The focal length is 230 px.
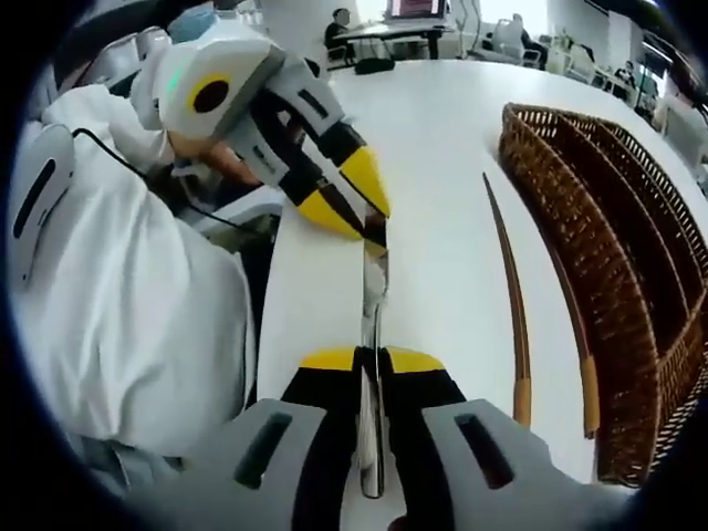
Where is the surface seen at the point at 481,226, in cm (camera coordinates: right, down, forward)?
(8.1, -1.5, 15.4)

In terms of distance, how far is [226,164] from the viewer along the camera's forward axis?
1.802 ft

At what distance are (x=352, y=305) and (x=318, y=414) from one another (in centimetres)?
8.1

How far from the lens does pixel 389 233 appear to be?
0.16 m

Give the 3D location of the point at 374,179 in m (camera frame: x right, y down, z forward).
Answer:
(0.004, -0.041, 0.140)

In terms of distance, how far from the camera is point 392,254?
0.499ft

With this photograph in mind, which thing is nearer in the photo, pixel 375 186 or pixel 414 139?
pixel 375 186

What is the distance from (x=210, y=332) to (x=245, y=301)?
0.08 m

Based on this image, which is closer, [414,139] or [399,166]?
[399,166]

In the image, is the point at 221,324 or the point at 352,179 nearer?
the point at 352,179

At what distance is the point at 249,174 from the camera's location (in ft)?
1.91

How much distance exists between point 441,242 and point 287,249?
0.369 feet

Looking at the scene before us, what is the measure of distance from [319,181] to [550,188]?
0.17 metres

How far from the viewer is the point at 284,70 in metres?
0.11

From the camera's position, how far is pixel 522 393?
8.7cm

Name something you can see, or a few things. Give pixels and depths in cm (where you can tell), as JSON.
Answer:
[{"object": "knife", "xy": [373, 291], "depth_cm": 13.9}, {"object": "table", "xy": [443, 133], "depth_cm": 23.1}, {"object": "white shirt", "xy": [122, 322]}, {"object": "brown wicker tray", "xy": [604, 233]}]

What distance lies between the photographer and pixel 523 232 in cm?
14.4

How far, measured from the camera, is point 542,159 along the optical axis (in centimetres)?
13.1
